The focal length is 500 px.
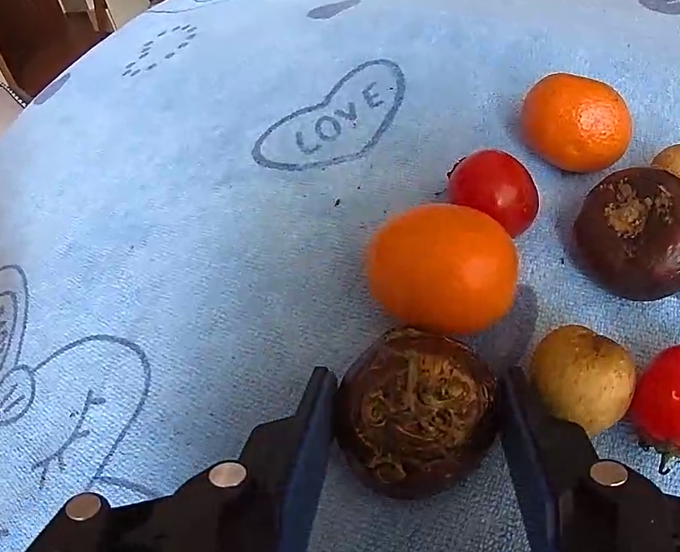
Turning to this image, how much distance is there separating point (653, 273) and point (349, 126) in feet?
0.459

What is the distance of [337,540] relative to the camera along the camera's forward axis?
112 millimetres

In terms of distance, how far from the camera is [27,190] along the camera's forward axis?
0.833 ft

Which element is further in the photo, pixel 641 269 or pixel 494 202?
pixel 494 202

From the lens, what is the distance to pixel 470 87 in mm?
204

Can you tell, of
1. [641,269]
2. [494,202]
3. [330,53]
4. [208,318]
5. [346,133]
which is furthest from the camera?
[330,53]

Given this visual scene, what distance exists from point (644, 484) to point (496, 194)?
96mm

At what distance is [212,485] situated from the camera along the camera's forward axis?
78 millimetres

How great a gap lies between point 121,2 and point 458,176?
318.7 cm

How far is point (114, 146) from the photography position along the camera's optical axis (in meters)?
0.253

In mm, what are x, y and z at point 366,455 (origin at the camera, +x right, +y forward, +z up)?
(5, 107, -40)

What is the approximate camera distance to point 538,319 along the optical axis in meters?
0.134

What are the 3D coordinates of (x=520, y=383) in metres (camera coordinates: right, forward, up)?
(0.040, 0.104, -0.024)

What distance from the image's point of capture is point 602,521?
6.4 centimetres

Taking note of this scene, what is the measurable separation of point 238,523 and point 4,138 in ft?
1.226

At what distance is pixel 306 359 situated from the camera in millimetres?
146

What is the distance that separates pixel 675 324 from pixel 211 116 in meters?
0.227

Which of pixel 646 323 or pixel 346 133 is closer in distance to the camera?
pixel 646 323

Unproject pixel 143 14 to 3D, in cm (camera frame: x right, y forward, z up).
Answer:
(-18.7, 38.1, 23.2)

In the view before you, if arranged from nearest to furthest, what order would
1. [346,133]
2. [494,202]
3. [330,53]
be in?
1. [494,202]
2. [346,133]
3. [330,53]

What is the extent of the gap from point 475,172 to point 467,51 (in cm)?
11.4

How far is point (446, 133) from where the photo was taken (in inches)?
7.49

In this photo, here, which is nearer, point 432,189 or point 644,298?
point 644,298
